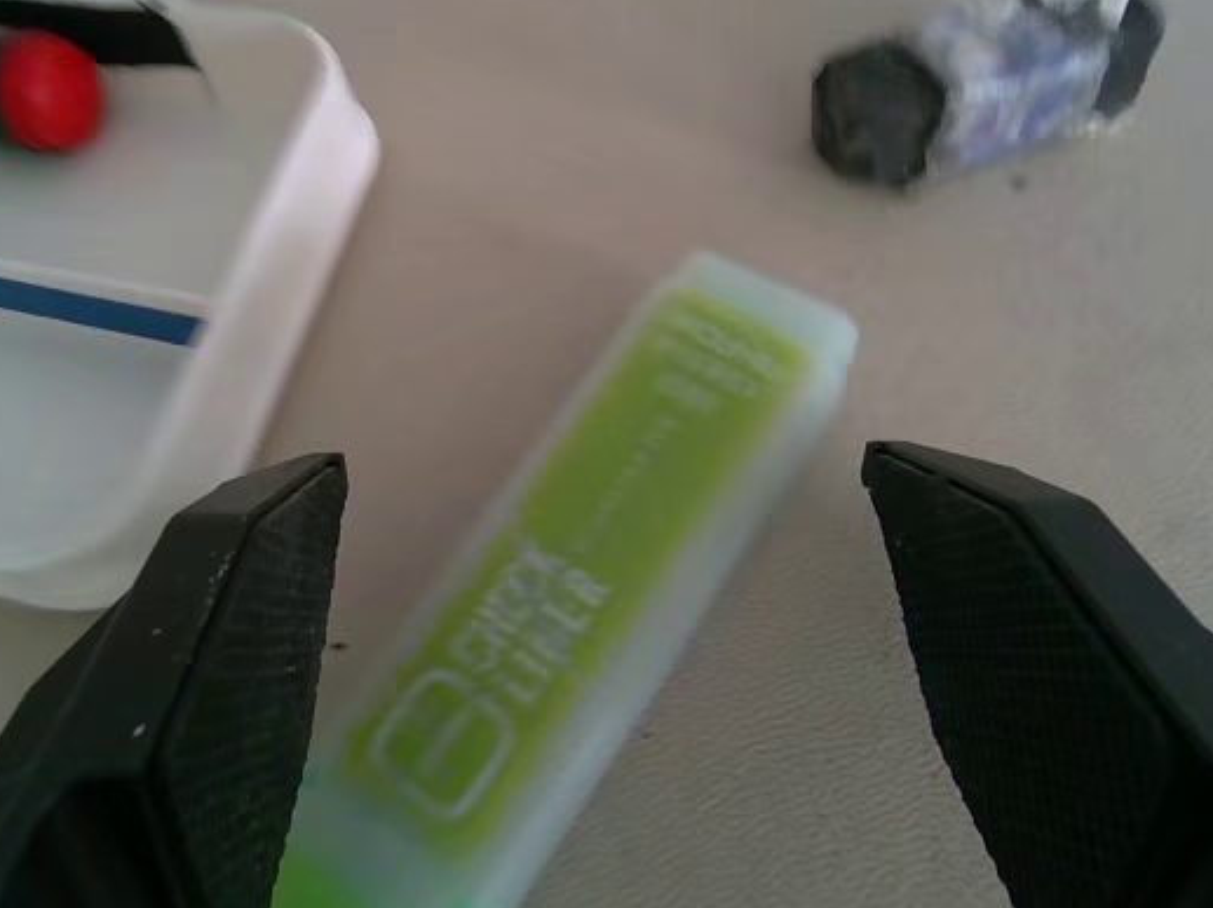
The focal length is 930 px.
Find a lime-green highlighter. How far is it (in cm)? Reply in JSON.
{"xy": [461, 766], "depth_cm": 9.2}
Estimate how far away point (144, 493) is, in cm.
10.8
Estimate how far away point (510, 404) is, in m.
0.120
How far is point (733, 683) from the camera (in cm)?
10.1
